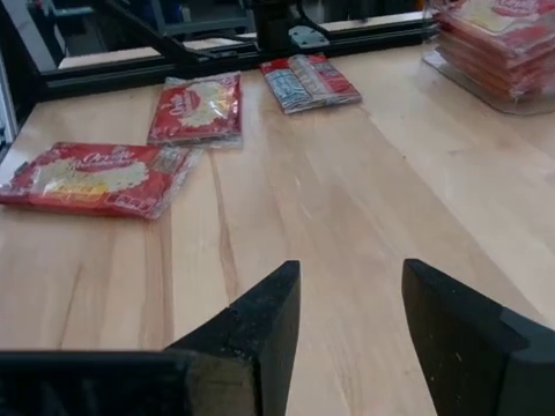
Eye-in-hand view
What is the depth value of the spot at column 364, row 187?
a) 0.122 m b) 0.073 m c) 0.205 m d) 0.344 m
Answer: d
What's the depth of the spot at column 204, row 273 in this frame?
a) 0.992 m b) 0.289 m c) 0.156 m d) 0.535 m
Answer: b
Am I right that the spot at column 372, row 288 is closer to the camera than the spot at column 32, row 243, or not?
a) Yes b) No
Answer: a
From the camera's point of view, is the spot at column 337, row 118 or the spot at column 68, row 229 farther away?
a) the spot at column 68, row 229 b) the spot at column 337, row 118
Answer: b
How far into the scene is the spot at column 271, row 295, counting from the camera?
a) 0.169 m b) 0.081 m
Answer: b
Measure the spot at column 372, row 288 to the spot at column 204, row 273, straight line.
a) 0.125 m b) 0.234 m
Answer: a
Distance of the spot at column 364, row 187 relative to the spot at column 337, row 118?
a) 0.137 m b) 0.495 m c) 0.260 m
Answer: a
